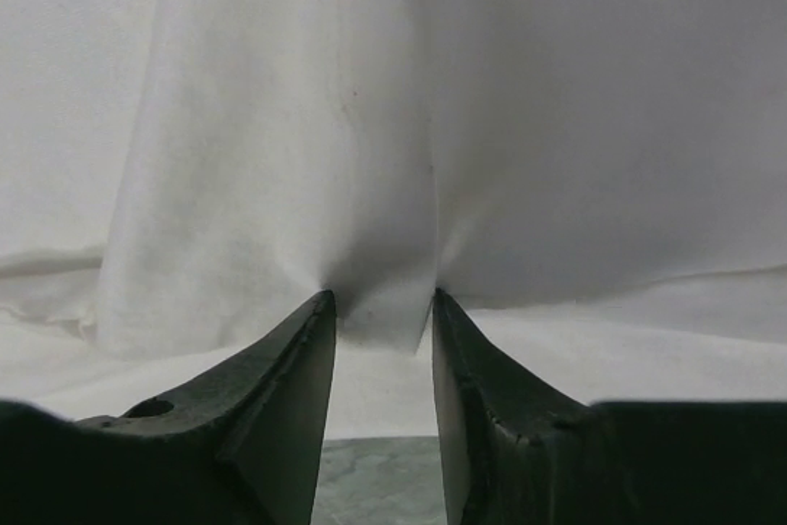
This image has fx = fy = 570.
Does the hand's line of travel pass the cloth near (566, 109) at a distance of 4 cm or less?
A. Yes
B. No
B
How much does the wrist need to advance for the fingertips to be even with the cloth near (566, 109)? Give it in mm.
10 mm.
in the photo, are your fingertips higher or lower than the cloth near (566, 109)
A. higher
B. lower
B
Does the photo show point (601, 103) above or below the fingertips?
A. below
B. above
B
